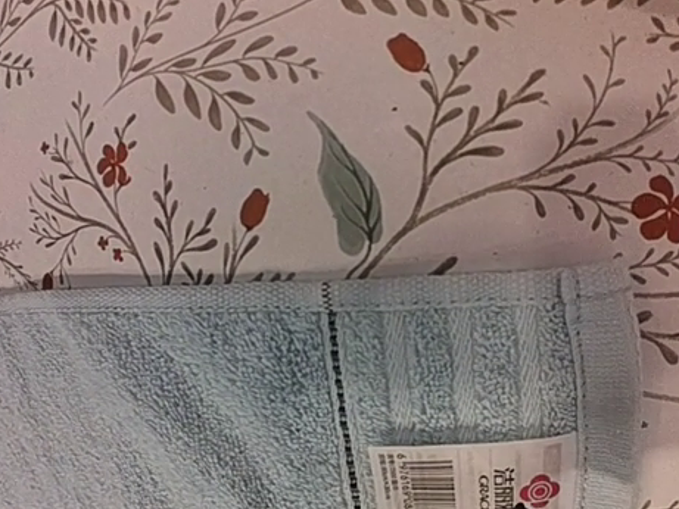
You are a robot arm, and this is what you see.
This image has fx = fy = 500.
Hey, which is nearer the camera, the spot at pixel (117, 402) or the spot at pixel (616, 406)? Reply in plain English.

The spot at pixel (616, 406), I think.

Guess how far the spot at pixel (447, 111) is from the lens. Reply in plain English.

10.1 cm.

dist the spot at pixel (616, 406) to the spot at pixel (417, 119)? Reply in plain English.

About 7.7 cm, straight-line.

